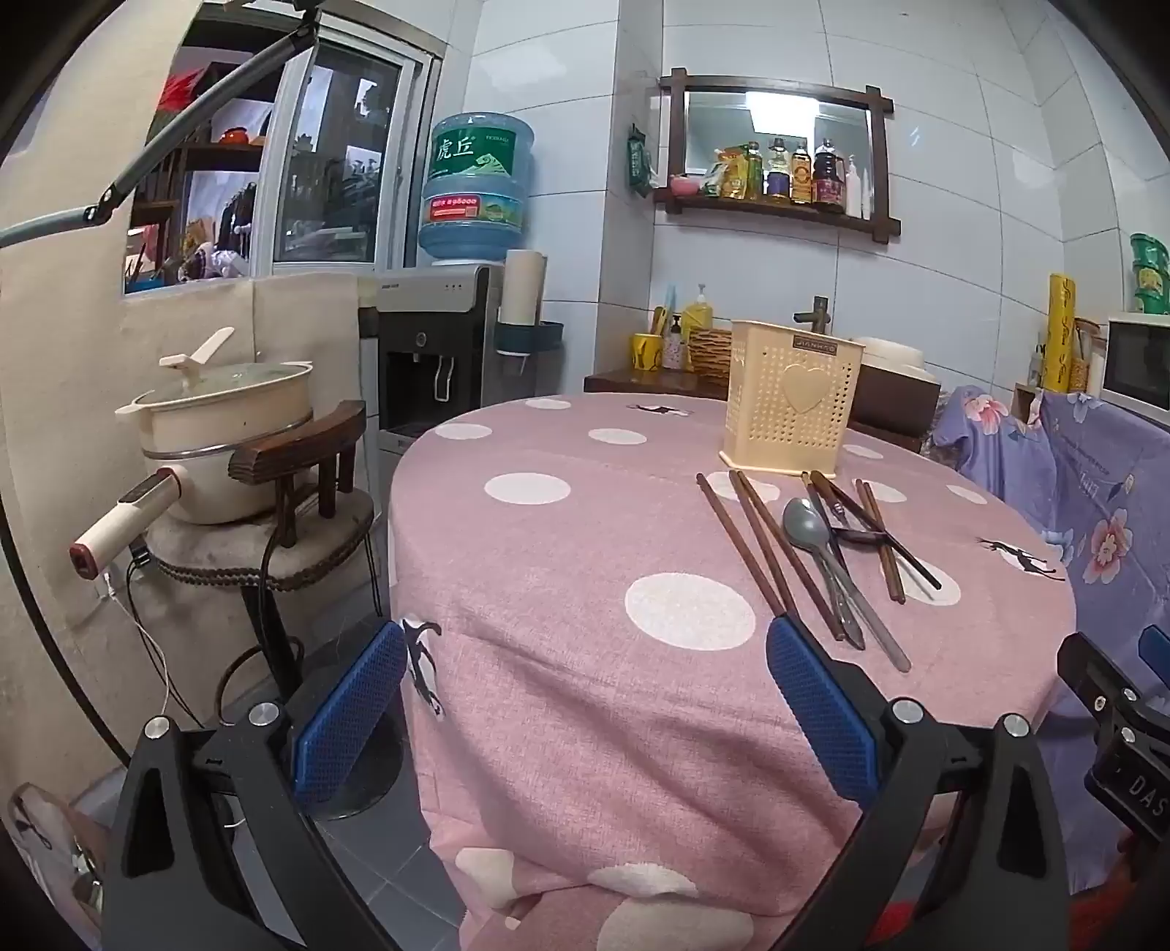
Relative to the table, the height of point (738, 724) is 0.0 cm.
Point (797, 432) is 4.8 cm above the table.
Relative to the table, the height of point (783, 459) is 1.6 cm.
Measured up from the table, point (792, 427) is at 5.2 cm.
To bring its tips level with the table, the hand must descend 5.8 cm.
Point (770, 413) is 6.4 cm above the table.
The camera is 13.9 cm above the table.
